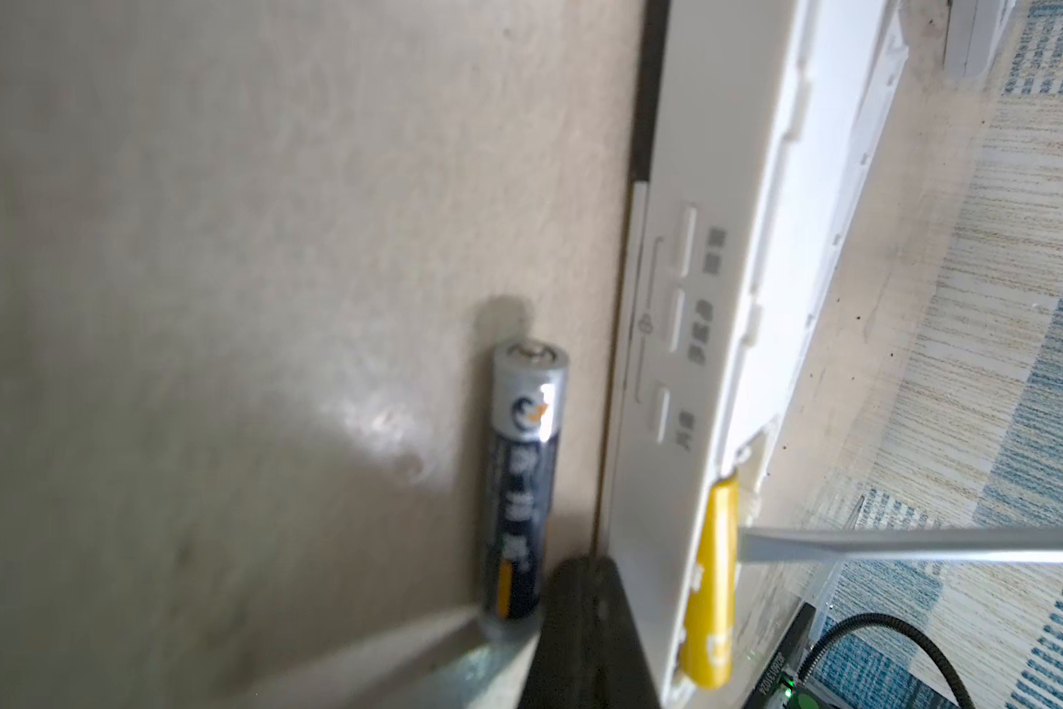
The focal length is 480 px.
<question>Which of the yellow battery at <706, 651> or the dark battery at <527, 365> leaves more empty space between itself and the bottom of the image?
A: the dark battery B: the yellow battery</question>
<answer>A</answer>
<question>Suppose you skip the dark battery at <527, 365> except when it is farther from the camera than the yellow battery at <706, 651>. Do you skip the dark battery at <527, 365>?
A: no B: yes</question>
<answer>B</answer>
<question>Trimming the image from the bottom edge upward, which of the yellow battery at <706, 651> or the dark battery at <527, 365> stays visible longer?
A: the yellow battery B: the dark battery</question>
<answer>B</answer>
<question>Counting items across the picture from one side, which side, left or right, should you count from for the yellow battery at <706, 651> to be counted before the dark battery at <527, 365>?
A: left B: right</question>
<answer>B</answer>
<question>If a curtain were drawn across the photo starting from the right edge, would the yellow battery at <706, 651> be hidden before the centre is?
A: yes B: no</question>
<answer>A</answer>
